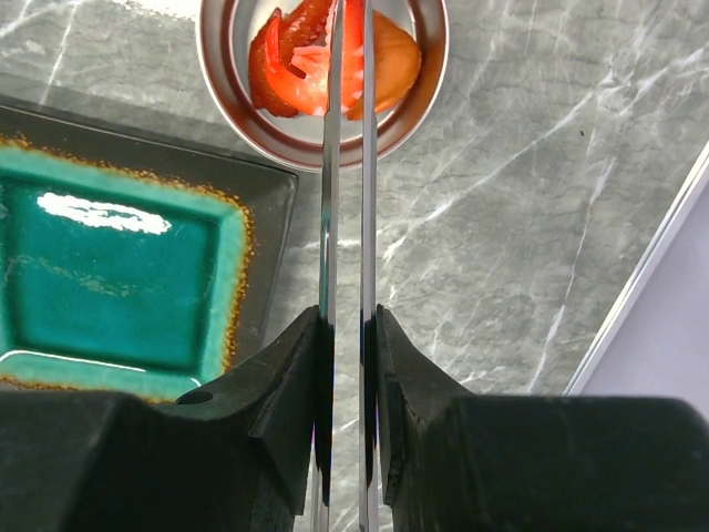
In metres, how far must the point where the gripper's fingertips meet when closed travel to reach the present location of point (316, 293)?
0.15

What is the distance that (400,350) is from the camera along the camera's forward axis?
104 mm

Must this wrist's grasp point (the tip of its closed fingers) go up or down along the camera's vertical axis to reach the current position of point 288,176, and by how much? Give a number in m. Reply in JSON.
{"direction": "up", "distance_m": 0.066}

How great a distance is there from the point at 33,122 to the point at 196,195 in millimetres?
85

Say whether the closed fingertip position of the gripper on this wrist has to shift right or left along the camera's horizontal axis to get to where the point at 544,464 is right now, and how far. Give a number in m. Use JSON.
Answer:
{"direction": "right", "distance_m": 0.018}

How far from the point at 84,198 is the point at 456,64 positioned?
0.747 feet

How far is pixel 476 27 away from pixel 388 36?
0.207 feet

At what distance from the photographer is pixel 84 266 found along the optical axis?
10.52 inches

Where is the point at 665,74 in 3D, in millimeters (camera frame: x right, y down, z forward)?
(184, -115, 261)

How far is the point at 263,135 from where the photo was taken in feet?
0.75

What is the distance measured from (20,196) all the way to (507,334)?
33.0 centimetres

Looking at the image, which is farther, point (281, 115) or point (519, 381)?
point (519, 381)

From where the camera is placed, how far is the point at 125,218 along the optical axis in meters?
0.26

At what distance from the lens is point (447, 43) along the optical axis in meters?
0.19

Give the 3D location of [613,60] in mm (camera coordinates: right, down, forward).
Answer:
(148, -120, 255)

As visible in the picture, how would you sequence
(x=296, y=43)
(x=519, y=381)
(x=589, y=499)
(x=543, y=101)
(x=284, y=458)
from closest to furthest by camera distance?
1. (x=589, y=499)
2. (x=284, y=458)
3. (x=296, y=43)
4. (x=543, y=101)
5. (x=519, y=381)

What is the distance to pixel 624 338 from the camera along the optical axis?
1.130 ft

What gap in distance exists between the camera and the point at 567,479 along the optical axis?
3.0cm

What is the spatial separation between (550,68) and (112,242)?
28.1cm

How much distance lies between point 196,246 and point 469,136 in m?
0.18

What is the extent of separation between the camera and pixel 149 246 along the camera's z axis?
265 mm

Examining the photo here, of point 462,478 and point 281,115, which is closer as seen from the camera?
point 462,478

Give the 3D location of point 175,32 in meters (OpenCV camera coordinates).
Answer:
(-0.099, -0.123, 0.229)

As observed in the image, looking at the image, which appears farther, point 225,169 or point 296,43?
point 225,169

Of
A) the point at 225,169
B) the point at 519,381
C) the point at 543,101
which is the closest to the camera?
the point at 225,169

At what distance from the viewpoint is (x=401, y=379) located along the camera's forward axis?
0.09 metres

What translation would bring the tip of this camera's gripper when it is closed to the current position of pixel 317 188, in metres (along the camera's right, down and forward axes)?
(-0.023, -0.065, 0.121)
